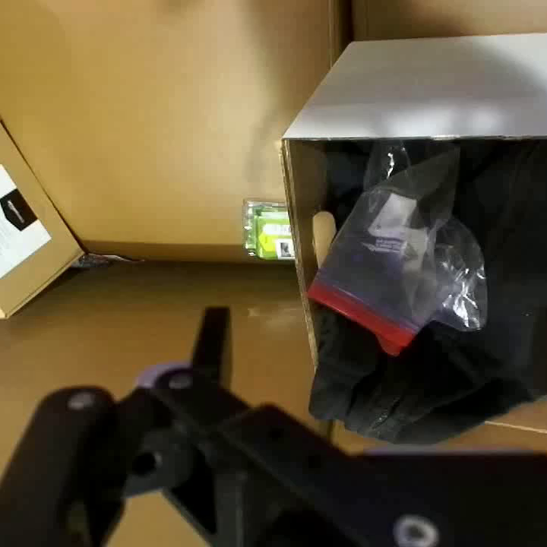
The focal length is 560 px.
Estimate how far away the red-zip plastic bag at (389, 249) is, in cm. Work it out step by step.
Physical size ≈ 13.2 cm
Edges: (375, 185), (411, 342)
Size in the image = √((411 - 375)² + (342 - 185)²) = 161 px
Depth = focal length · physical size / size in the image = 560 · 13.2 / 161 = 45.9 cm
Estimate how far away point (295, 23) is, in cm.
64.3
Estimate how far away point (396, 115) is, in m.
0.459
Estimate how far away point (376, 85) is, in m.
0.525
